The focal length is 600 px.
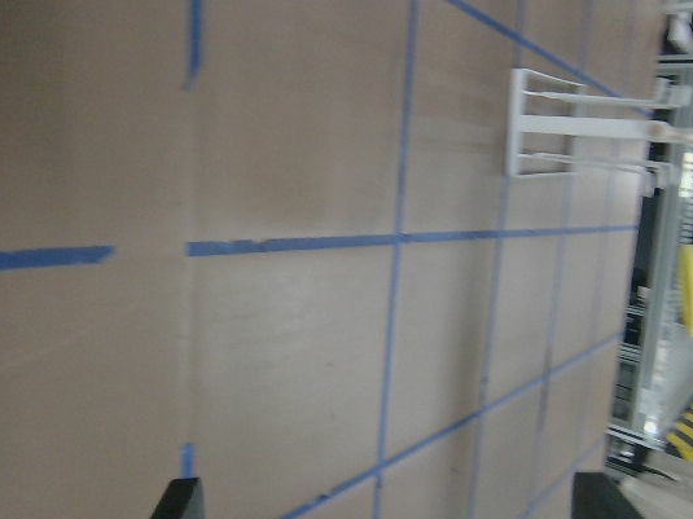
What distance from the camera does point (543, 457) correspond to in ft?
3.494

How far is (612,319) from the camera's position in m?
1.288

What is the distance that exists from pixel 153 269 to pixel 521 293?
616mm

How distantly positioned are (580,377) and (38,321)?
3.532 ft

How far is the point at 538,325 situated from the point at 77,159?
0.774m

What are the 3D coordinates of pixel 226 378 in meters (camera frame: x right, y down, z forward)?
(-0.089, 0.088, 0.442)

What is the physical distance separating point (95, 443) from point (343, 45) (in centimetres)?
34.6

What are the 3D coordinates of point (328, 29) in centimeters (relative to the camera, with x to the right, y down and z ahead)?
(-1.4, -17.9, 47.0)

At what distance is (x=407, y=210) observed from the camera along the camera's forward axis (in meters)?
0.598

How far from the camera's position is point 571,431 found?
1.183m

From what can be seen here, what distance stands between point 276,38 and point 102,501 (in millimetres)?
333

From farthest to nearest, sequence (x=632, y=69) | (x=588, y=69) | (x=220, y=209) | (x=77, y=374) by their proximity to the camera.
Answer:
1. (x=632, y=69)
2. (x=588, y=69)
3. (x=220, y=209)
4. (x=77, y=374)

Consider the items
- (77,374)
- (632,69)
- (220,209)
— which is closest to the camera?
(77,374)

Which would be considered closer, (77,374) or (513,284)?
(77,374)

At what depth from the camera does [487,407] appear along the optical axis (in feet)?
2.768

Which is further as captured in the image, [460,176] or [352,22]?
[460,176]

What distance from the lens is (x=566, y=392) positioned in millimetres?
1118

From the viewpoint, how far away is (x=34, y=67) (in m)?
0.303

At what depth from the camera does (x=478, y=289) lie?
756mm

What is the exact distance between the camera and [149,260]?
1.230 ft

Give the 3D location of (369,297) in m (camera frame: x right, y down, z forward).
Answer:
(0.022, 0.036, 0.572)

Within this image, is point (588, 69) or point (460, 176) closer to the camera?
point (460, 176)

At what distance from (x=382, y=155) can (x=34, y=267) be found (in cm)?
32.3
